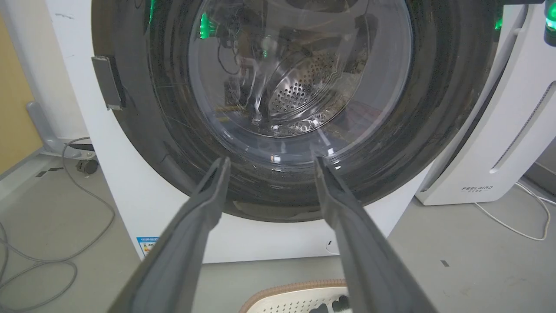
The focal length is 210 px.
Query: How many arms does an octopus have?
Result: An octopus has eight arms.
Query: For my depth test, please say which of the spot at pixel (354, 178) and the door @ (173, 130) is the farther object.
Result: The spot at pixel (354, 178)
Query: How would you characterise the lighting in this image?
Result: Fairly even indoor lighting, with some reflections.
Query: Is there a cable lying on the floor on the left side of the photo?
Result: Yes, a cable lies on the floor on the left side.
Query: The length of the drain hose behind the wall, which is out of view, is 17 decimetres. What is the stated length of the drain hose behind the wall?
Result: The drain hose is stated to be 17 decimetres long.
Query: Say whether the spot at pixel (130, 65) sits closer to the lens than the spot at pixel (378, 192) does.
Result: Yes
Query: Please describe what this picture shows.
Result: The picture shows two dark gripper fingers in front of a white front-loading washing machine, with part of a light-coloured basket below and another white appliance to the right.
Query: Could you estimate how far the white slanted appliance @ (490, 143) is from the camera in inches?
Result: 24.4 inches
